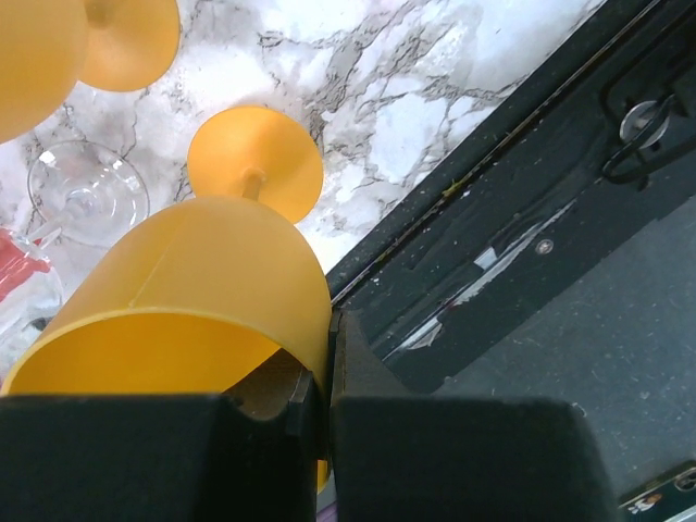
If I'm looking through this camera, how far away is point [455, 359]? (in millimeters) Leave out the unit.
357
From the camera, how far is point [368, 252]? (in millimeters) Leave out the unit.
305
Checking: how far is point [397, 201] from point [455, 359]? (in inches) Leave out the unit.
6.0
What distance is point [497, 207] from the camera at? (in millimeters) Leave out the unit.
295
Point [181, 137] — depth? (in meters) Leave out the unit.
0.252
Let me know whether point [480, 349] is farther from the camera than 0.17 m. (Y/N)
Y
